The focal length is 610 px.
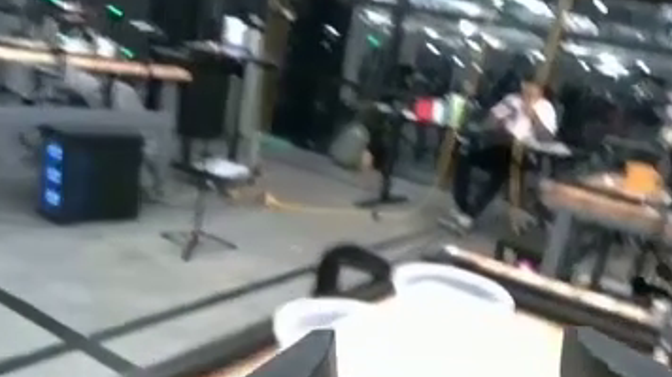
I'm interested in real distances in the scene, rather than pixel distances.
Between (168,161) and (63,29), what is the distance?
941 mm

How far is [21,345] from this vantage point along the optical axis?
2.063 meters

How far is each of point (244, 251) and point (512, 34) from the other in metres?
2.674

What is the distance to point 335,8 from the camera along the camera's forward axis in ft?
17.303

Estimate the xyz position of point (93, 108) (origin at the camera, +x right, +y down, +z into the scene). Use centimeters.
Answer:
(-130.0, -42.3, 351.7)

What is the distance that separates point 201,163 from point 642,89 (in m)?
3.105

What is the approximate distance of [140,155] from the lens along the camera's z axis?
3.510m

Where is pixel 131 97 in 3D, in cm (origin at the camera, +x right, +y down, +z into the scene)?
(-123.8, -54.7, 396.1)

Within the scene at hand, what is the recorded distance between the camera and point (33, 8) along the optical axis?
3.602m

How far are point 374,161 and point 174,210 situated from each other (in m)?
1.904

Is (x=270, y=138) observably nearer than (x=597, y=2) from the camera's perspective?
No

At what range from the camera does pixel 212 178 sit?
4232 mm

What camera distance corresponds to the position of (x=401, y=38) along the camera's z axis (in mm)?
5030

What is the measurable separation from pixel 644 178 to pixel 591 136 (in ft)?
6.902

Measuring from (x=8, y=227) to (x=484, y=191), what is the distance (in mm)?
2929

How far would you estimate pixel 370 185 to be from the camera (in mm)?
5354

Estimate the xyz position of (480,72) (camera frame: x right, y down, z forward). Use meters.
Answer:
(1.117, -0.884, 4.707)

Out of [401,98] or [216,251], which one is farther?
[401,98]

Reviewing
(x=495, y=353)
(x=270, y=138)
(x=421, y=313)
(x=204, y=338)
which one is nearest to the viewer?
(x=421, y=313)

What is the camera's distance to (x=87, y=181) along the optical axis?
331.6cm

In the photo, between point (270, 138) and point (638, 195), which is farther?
point (270, 138)

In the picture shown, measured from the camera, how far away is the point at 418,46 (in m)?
4.972

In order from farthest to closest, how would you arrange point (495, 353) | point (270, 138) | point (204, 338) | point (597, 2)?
1. point (270, 138)
2. point (597, 2)
3. point (204, 338)
4. point (495, 353)
